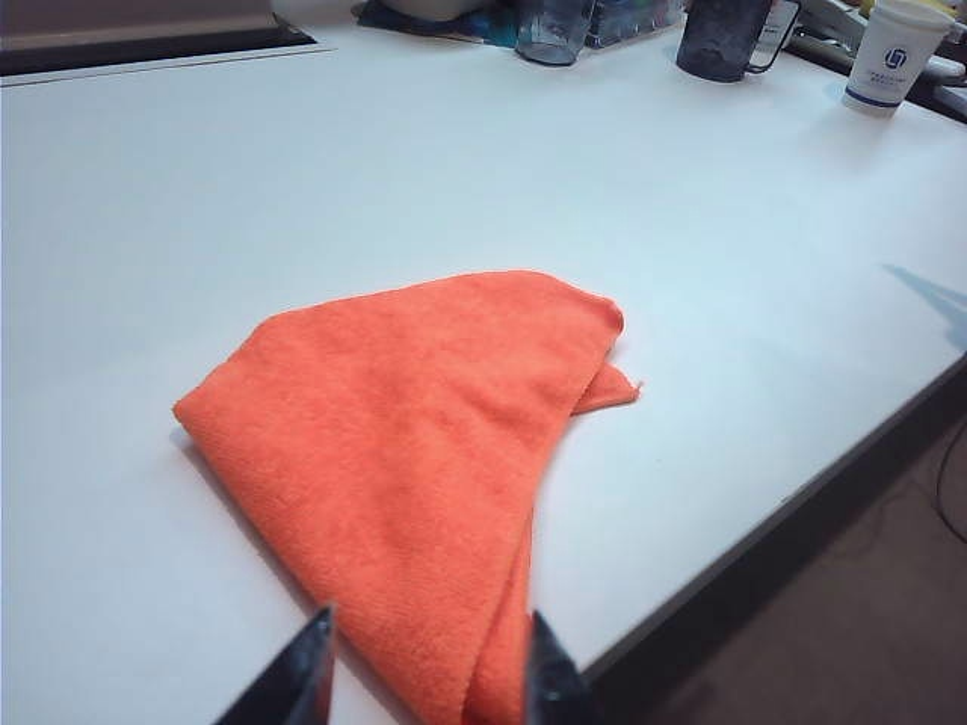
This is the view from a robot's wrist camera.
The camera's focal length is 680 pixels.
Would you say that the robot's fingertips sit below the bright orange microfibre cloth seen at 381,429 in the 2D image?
yes
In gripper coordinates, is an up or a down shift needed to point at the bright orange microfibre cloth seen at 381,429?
down
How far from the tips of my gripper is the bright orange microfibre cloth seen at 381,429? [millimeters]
186
